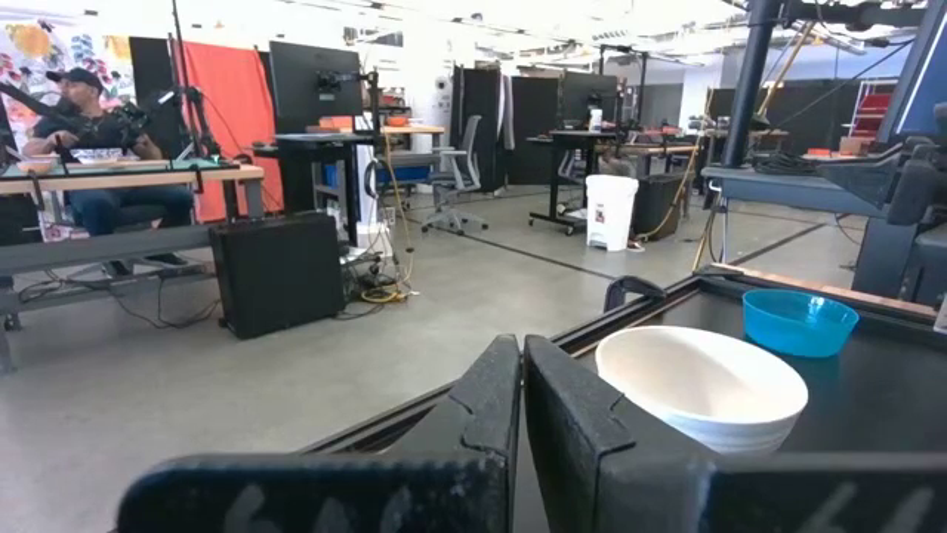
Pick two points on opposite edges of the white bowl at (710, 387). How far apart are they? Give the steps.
Actual size ≈ 14.6 cm
Opposite edges: (608, 334), (793, 427)
Apparent size = √((793 - 608)² + (427 - 334)²) = 207 px
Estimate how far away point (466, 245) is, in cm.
421.2
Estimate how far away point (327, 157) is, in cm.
315.3
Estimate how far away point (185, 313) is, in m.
2.686
